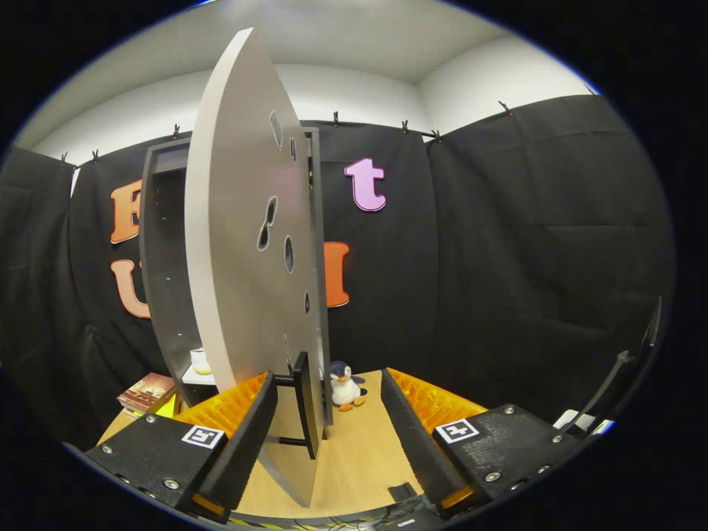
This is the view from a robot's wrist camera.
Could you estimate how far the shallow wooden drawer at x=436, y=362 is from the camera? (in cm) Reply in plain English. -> I don't see a shallow wooden drawer.
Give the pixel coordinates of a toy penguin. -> x=346, y=387
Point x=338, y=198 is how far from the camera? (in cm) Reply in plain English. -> Its depth is about 96.8 centimetres.
